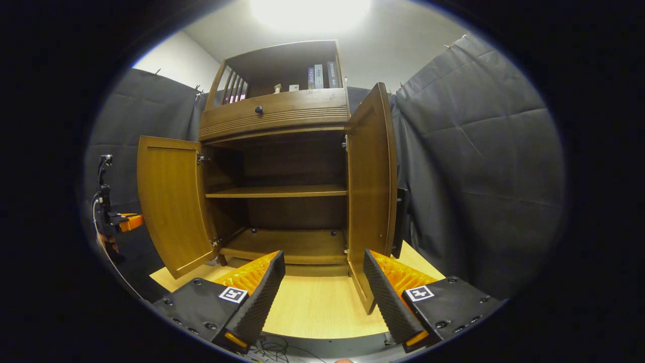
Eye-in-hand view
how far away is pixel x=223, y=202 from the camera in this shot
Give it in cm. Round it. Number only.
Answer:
61
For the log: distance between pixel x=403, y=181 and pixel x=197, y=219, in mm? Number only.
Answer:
1287
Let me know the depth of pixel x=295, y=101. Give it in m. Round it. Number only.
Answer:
0.44
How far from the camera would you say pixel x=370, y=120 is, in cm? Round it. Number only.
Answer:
24
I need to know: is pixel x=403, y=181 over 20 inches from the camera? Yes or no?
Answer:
yes
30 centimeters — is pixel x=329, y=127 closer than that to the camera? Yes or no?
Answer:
no
